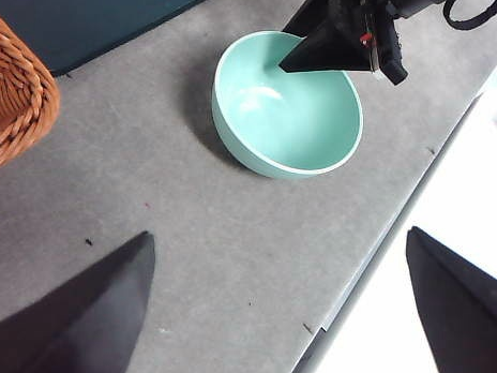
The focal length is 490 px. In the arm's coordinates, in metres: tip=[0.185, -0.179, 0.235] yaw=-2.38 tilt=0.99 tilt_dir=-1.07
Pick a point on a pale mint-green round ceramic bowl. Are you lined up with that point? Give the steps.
Pale mint-green round ceramic bowl: pixel (291, 125)
Where the gripper would land if it went straight down: (155, 364)
Error right in the image ~ 0.084 m
Error up in the image ~ 0.181 m
Image right, in the arm's axes = (cos(yaw), sin(yaw)) = (cos(-2.38), sin(-2.38)) = (-0.724, -0.690)
Image up, in the arm's axes = (-sin(yaw), cos(yaw)) = (0.690, -0.724)
Move = error right * image right + error up * image up = 0.084 * (-0.724, -0.690) + 0.181 * (0.690, -0.724) = (0.064, -0.189) m
New position = tip + move = (0.185, -0.179) + (0.064, -0.189) = (0.249, -0.368) m
Length of the move = sqrt(0.064**2 + (-0.189)**2) = 0.200 m
Lined up (within 0.02 m)? 0.200 >= 0.02, so no
